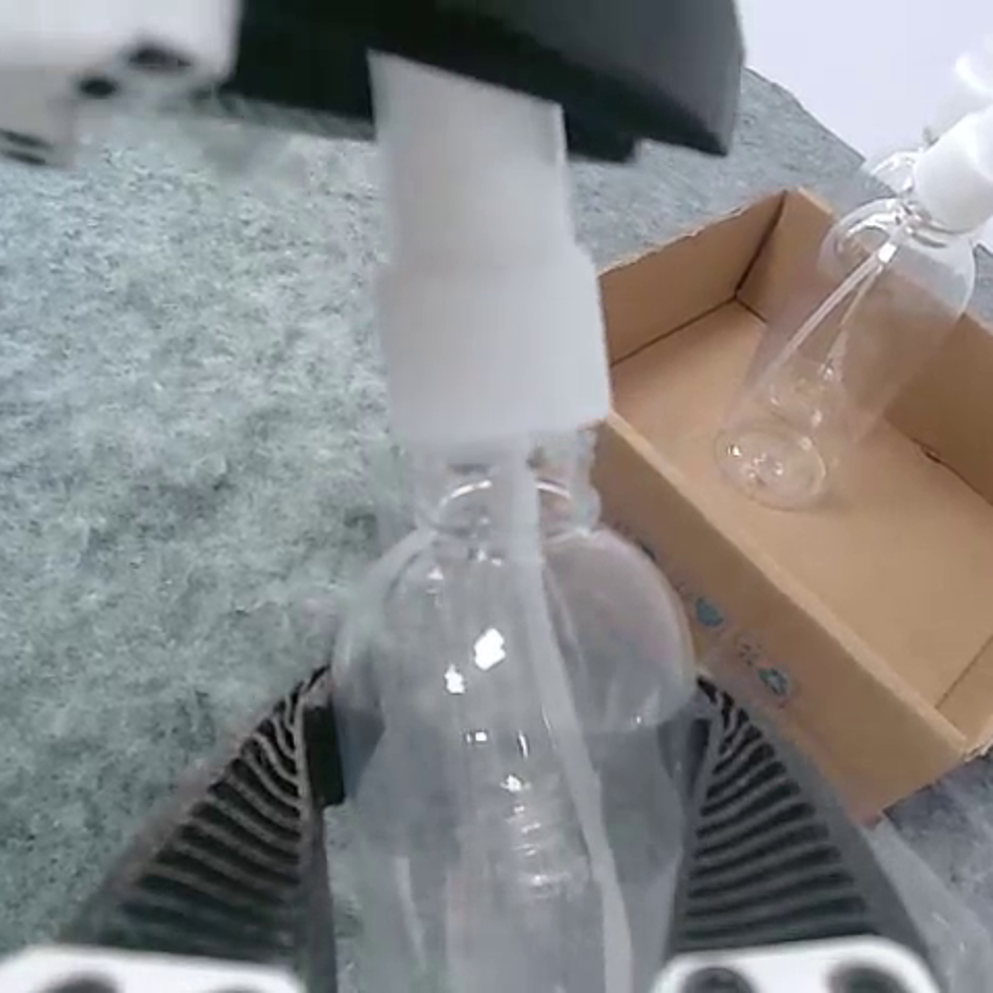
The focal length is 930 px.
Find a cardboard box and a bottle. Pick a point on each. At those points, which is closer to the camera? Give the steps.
Cardboard box: pixel (894, 619), depth ≈ 29.1 cm
Bottle: pixel (888, 288), depth ≈ 25.5 cm
Comparison: 25.5 < 29.1
Closer: bottle
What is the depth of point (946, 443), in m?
0.340
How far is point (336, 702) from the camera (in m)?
0.117
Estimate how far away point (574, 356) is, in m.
0.100
